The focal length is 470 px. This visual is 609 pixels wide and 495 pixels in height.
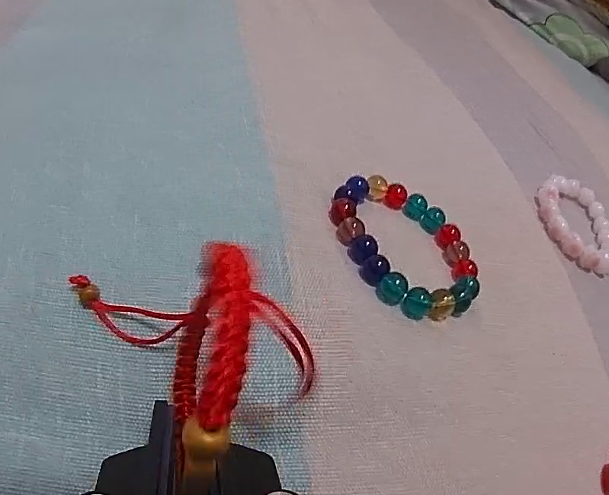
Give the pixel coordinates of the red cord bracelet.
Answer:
[222,332]

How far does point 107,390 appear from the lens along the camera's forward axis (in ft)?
0.362

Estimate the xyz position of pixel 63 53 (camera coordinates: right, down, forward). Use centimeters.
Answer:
(-12.7, -11.5, 22.4)

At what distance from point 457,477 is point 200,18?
30.4 cm

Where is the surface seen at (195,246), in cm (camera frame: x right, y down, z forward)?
(-3.6, 0.0, 15.1)

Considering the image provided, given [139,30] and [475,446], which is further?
[139,30]

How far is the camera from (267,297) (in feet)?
0.474

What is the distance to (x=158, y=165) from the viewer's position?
0.573ft

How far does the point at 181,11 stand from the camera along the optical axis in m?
0.297

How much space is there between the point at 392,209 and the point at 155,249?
100mm

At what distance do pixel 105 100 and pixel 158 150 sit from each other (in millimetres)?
47

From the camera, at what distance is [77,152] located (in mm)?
168

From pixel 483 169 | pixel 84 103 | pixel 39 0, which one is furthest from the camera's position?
pixel 39 0

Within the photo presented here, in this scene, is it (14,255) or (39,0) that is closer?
(14,255)

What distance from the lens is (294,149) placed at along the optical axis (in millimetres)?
205

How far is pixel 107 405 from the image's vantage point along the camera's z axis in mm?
108

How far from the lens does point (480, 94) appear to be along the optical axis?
1.095ft

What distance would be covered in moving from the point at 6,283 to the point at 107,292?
0.107 ft
